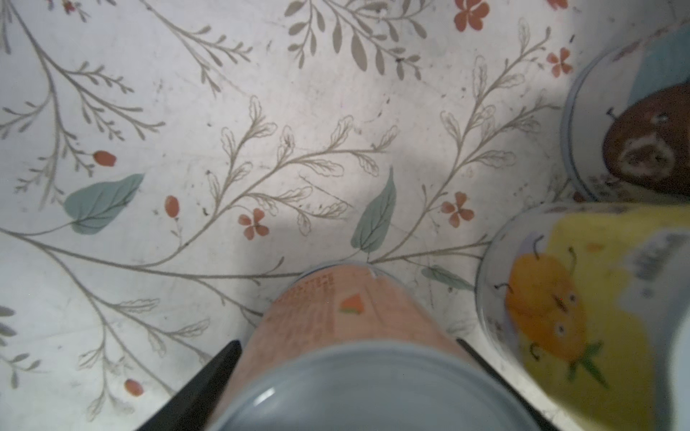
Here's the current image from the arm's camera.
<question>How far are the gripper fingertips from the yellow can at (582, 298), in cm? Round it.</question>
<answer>8 centimetres, roughly.</answer>
